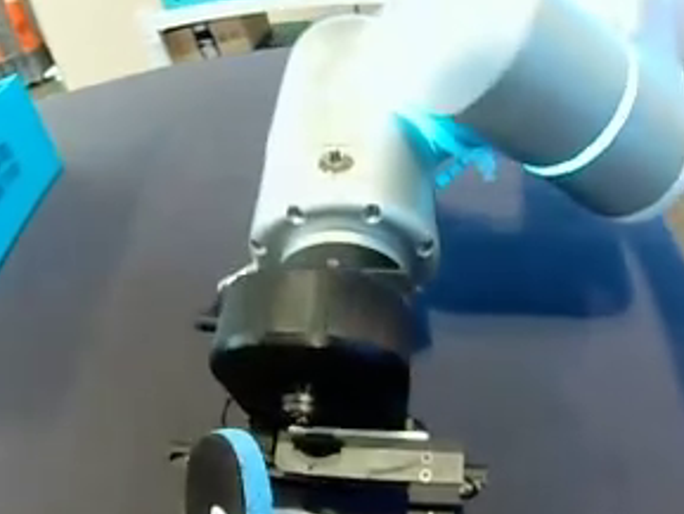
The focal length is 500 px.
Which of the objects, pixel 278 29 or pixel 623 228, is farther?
pixel 278 29

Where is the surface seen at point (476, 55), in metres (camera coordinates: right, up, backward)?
(0.061, 0.090, -0.203)

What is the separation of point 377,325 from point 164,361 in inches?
8.51

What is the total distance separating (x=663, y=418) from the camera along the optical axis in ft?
0.857

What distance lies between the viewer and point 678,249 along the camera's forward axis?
1.223 ft

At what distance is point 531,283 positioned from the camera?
0.348m

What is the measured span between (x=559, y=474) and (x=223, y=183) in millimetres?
377

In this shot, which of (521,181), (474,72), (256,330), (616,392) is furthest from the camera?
(521,181)

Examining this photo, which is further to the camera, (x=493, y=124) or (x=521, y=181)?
(x=521, y=181)

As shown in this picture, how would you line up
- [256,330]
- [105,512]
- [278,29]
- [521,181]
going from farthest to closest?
[278,29]
[521,181]
[105,512]
[256,330]

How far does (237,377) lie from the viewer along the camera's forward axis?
0.159 meters

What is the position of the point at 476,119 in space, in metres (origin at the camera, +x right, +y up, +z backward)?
(0.064, 0.066, -0.225)

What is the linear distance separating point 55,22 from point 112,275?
2378mm

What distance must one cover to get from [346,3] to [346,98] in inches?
50.82

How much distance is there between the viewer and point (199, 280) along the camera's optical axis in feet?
1.217

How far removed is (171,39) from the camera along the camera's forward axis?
1.471 meters

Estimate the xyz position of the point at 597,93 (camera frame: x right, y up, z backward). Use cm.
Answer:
(11.9, 8.0, -20.2)

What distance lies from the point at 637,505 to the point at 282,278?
23.8 centimetres

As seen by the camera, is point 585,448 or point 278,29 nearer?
point 585,448

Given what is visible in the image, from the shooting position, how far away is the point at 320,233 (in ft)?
0.735

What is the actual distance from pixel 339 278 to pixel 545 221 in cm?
30.4

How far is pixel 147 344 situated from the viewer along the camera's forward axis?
0.328 m

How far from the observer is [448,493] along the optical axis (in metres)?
0.172
